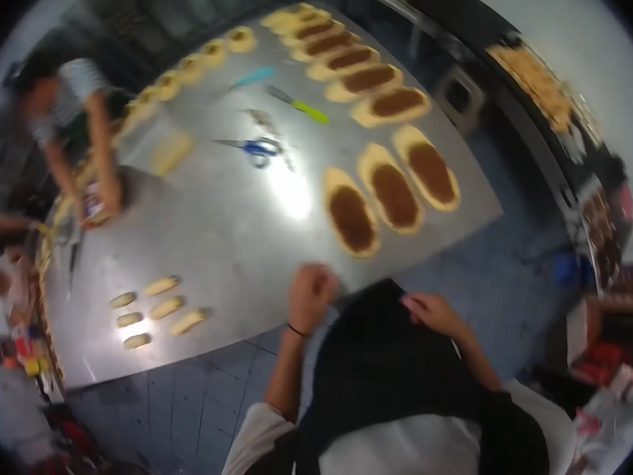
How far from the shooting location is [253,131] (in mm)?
547

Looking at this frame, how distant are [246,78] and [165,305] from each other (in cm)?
66.8

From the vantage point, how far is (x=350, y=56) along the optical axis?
1.761 feet

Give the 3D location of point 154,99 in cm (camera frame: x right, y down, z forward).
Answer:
(-56.6, -48.9, 61.3)

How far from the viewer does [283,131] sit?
538mm

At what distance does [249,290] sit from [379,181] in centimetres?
36.4

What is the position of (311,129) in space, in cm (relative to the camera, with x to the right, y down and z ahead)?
(-1.1, -24.9, 52.2)

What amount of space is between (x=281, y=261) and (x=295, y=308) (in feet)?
0.465

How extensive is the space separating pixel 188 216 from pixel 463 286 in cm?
139.0

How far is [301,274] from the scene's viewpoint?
0.413 meters

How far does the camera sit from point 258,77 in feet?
1.877

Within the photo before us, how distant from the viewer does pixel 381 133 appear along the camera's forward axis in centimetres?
49.8

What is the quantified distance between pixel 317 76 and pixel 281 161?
267 mm

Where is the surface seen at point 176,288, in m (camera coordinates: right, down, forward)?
(-0.353, 0.125, 0.531)

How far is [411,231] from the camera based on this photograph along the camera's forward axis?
469 millimetres

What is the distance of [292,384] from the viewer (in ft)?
1.304

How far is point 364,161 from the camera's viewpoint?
49.3cm

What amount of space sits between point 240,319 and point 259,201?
0.270 meters
